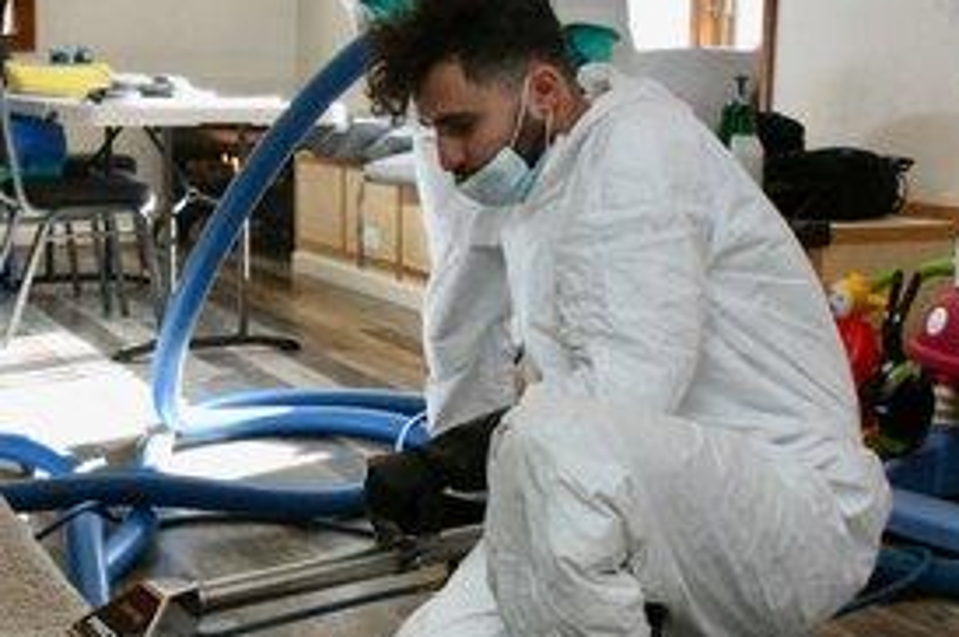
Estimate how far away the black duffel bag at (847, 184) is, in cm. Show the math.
Endpoints: (763, 184), (906, 184)
True size ≈ 35.8 cm
Apparent size = 906 − 763 = 143 px
Focal length ≈ 1600 px
Depth = focal length × true size / apparent size = 1600 × 35.8 / 143 = 400.6 cm
